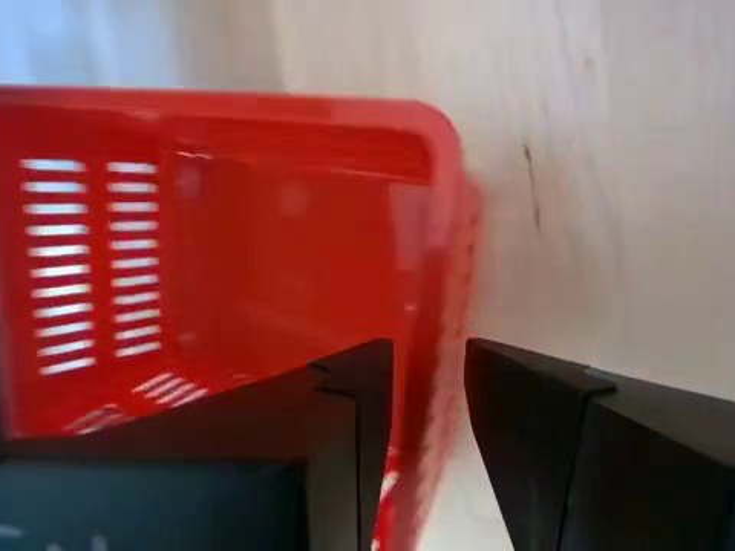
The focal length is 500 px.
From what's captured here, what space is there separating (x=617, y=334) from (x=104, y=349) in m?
0.175

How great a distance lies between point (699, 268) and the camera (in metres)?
0.107

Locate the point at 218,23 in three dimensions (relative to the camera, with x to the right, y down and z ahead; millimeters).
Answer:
(-51, -87, 172)

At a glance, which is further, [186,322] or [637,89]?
[186,322]

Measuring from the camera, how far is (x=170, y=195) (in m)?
0.187

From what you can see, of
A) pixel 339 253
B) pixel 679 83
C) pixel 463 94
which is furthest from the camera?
pixel 339 253

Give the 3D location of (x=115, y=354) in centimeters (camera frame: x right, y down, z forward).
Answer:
(-9.6, 3.0, 19.1)

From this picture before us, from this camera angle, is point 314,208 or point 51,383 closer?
point 314,208

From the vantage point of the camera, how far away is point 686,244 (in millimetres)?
107

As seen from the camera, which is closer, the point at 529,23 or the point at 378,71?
the point at 529,23

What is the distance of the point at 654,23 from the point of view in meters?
0.105

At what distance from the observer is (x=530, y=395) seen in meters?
0.070

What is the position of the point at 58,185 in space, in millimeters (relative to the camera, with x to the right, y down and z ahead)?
(-105, -30, 171)

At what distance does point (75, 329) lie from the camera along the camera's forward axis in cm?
18.3

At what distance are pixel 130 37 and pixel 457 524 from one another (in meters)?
0.215

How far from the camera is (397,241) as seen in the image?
141 millimetres

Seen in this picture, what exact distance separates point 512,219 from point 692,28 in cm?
5.5

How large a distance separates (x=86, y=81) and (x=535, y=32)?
193mm

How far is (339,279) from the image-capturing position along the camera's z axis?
0.509 ft

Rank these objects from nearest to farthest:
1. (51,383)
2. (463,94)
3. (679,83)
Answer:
1. (679,83)
2. (463,94)
3. (51,383)

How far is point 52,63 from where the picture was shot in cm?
23.1

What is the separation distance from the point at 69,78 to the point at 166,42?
0.226 ft

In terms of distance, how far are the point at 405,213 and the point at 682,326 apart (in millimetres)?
74
